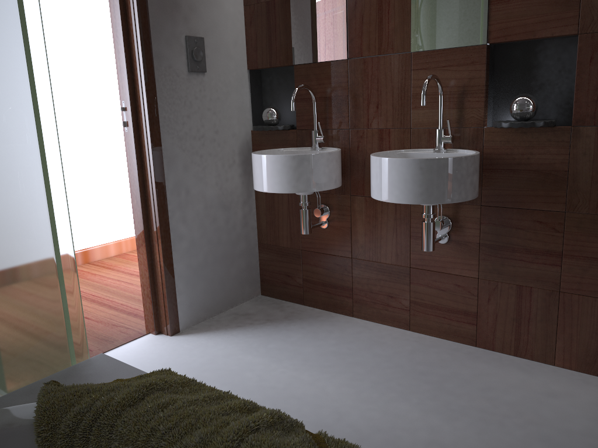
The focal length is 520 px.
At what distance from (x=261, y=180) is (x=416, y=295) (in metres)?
0.89

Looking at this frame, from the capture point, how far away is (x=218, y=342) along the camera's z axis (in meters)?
2.44

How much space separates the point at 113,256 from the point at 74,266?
283 centimetres

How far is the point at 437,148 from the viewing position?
2133 millimetres

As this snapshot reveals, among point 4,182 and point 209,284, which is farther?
point 209,284

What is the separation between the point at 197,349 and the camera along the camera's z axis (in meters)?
2.37

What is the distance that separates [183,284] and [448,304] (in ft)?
4.14

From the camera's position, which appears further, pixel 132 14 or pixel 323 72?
pixel 323 72

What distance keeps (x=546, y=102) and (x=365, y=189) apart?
33.3 inches

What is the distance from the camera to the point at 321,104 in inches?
99.1

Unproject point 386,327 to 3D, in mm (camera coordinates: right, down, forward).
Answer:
(425, 504, 2520)

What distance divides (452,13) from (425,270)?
109 centimetres

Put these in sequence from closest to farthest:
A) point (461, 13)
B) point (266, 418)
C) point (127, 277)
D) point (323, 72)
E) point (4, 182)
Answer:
point (266, 418), point (4, 182), point (461, 13), point (323, 72), point (127, 277)

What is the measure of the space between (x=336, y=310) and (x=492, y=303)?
32.1 inches

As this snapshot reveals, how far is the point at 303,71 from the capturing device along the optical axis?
2544 millimetres

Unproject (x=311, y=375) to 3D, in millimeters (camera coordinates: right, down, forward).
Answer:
(51, 614, 2099)

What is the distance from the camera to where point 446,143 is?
2121 millimetres

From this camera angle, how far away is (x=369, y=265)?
253 cm

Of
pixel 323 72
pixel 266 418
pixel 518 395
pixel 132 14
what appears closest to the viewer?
pixel 266 418

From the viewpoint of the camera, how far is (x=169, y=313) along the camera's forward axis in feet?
8.20

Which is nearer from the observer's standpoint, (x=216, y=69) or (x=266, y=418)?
(x=266, y=418)

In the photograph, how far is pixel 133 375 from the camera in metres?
1.23

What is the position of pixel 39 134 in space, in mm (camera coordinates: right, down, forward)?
(-597, -206, 1191)
